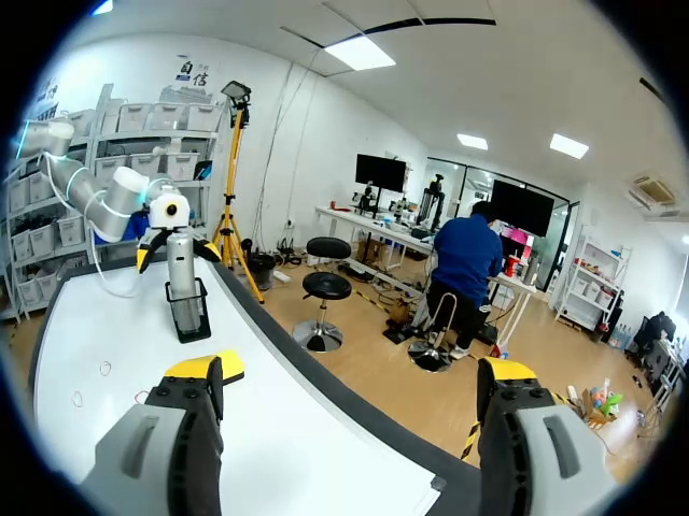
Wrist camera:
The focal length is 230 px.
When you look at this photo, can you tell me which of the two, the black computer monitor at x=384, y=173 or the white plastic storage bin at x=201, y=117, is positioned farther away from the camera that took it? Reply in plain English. The black computer monitor, I'd say.
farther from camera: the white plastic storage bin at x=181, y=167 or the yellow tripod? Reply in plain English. The yellow tripod is the more distant one.
